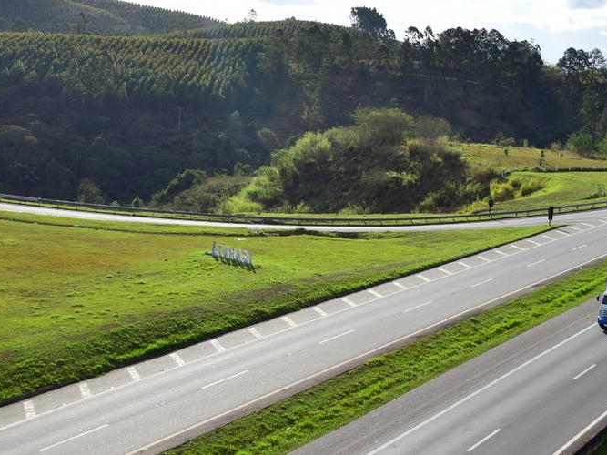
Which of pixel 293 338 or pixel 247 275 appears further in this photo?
pixel 247 275

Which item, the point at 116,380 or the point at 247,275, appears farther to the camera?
the point at 247,275

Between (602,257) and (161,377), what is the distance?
35544 millimetres

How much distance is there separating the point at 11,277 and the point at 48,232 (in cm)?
1751

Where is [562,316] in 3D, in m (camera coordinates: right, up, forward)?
(14.65, -5.03, 43.19)

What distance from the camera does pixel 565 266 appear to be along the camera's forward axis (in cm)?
5505

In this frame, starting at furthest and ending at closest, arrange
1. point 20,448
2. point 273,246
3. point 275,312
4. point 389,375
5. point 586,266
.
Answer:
1. point 273,246
2. point 586,266
3. point 275,312
4. point 389,375
5. point 20,448

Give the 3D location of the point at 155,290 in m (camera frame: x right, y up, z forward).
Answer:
(-8.70, -3.76, 48.09)

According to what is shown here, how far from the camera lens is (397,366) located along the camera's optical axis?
3658 cm

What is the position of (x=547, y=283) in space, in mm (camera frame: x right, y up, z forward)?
(15978, -3683, 50208)

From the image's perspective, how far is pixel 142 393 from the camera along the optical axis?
34774 mm

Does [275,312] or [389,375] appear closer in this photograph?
[389,375]

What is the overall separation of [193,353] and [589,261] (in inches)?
1231

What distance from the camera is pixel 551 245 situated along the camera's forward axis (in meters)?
62.7

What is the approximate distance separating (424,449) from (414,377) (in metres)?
7.24

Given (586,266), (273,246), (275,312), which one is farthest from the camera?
(273,246)

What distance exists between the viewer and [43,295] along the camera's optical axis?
46755mm

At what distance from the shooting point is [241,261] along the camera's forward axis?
55.4 m

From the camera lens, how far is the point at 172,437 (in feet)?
98.6

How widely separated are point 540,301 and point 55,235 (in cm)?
3985

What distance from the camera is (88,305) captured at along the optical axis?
4466 cm

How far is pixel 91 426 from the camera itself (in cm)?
3149

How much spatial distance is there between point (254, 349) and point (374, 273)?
51.2ft
